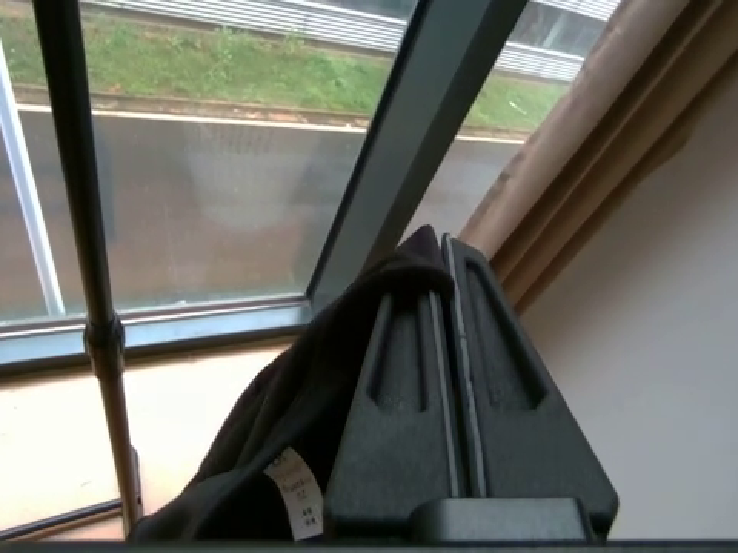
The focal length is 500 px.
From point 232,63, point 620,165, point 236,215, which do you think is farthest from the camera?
point 236,215

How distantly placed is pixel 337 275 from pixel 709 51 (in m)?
0.966

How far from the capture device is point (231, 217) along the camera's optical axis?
1202mm

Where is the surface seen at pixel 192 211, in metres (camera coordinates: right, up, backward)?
(-0.390, 0.146, -1.145)

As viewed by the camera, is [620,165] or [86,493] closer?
[620,165]

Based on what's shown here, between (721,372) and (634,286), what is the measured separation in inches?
7.31

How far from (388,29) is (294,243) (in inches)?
24.74

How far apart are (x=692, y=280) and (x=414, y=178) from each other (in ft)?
1.631

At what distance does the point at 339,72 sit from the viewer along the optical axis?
3.119 ft

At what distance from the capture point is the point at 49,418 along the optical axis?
46.02 inches

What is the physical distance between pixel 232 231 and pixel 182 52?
490mm

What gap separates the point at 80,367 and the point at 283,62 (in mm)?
901

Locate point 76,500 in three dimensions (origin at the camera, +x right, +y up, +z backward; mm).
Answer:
(-612, -470, -1078)

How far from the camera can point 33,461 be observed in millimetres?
1106

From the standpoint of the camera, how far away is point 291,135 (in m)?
1.047

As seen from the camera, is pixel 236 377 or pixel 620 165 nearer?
pixel 620 165

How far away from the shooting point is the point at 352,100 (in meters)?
1.019

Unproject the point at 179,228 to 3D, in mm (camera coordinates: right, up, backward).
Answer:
(-432, 111, -1179)

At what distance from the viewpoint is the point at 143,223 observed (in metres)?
1.134

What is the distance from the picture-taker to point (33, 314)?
1.261 m

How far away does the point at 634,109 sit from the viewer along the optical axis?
1.787 ft

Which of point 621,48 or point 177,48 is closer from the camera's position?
point 621,48

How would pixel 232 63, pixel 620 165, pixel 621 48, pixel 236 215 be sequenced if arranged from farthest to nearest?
pixel 236 215
pixel 232 63
pixel 620 165
pixel 621 48
